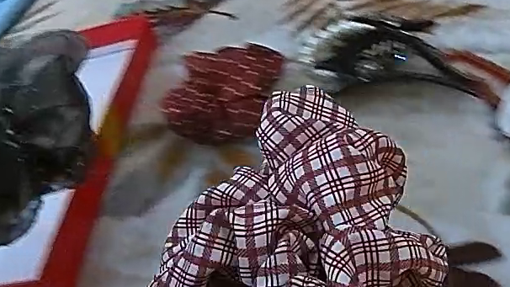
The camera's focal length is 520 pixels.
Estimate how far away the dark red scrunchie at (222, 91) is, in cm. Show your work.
Physical span: about 7.0 cm
Opposite edges: (195, 143), (241, 45)
Span in the image = sqrt((241 - 195)^2 + (143 - 45)^2) = 108 px
Distance = focal length * physical span / span in the image = 520 * 7.0 / 108 = 33.7 cm
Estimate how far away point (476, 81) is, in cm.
30.4
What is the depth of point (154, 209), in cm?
28.9
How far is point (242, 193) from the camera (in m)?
0.13
